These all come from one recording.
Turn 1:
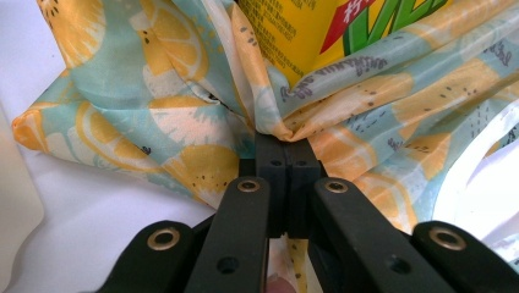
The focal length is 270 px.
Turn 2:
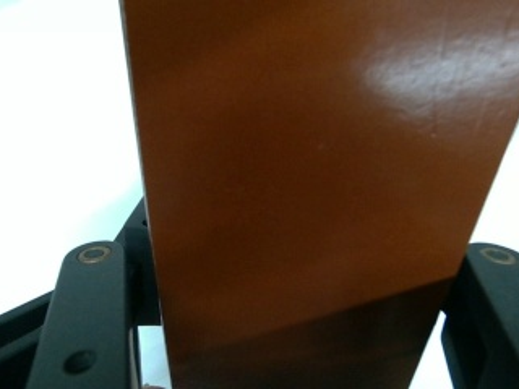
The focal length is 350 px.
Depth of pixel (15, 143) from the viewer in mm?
130
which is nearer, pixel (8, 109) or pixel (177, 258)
pixel (177, 258)
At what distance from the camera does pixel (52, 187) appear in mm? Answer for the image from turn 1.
102
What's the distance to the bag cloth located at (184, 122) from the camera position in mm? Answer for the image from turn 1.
97
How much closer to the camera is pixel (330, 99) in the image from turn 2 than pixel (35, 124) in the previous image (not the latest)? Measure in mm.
44
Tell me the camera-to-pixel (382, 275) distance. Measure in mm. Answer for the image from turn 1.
48
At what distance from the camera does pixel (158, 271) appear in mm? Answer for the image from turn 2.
65
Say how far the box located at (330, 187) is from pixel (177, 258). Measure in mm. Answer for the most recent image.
30
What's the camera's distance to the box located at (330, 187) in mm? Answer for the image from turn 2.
57
